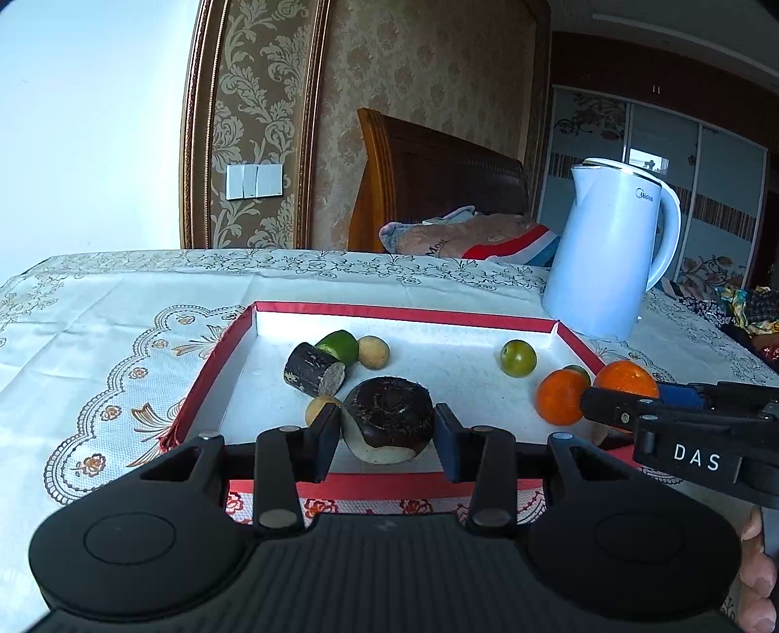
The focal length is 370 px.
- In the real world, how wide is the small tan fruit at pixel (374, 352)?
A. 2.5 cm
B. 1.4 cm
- A.
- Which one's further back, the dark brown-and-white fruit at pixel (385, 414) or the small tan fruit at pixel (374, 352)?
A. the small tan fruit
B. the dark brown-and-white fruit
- A.
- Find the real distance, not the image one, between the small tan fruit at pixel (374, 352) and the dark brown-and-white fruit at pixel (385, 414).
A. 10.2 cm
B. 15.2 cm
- B.
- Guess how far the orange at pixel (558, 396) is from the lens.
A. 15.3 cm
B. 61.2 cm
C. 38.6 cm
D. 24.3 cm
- D.
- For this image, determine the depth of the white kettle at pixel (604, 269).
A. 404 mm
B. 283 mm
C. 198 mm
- A.
